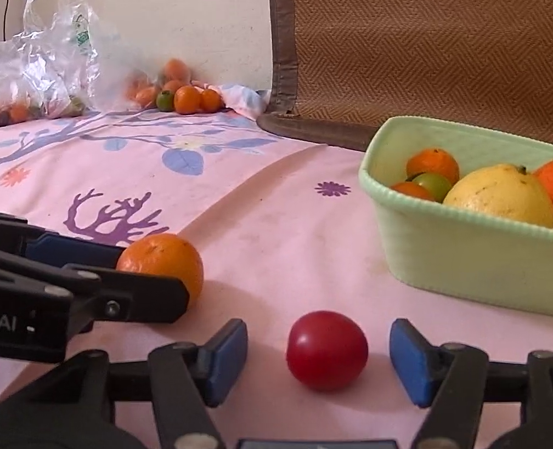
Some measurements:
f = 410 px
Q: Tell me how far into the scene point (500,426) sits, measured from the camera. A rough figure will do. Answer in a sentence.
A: Along the camera's viewing axis, point (500,426) is 4 inches out.
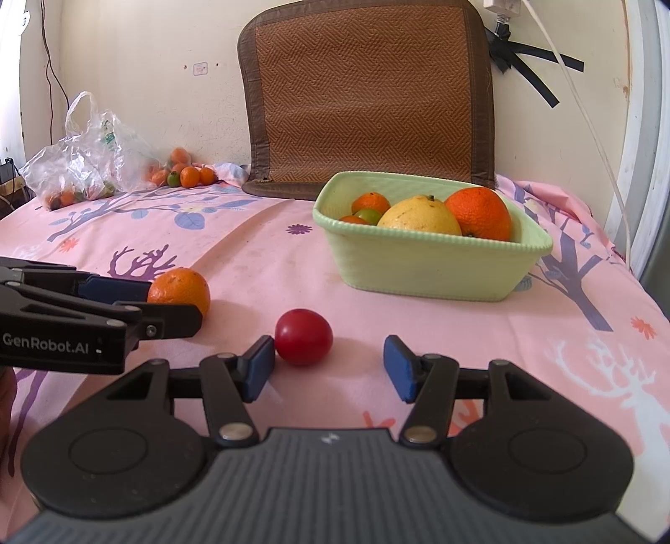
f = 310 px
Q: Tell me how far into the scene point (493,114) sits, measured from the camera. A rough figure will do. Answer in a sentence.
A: Along the camera's viewing axis, point (493,114) is 14 inches out.
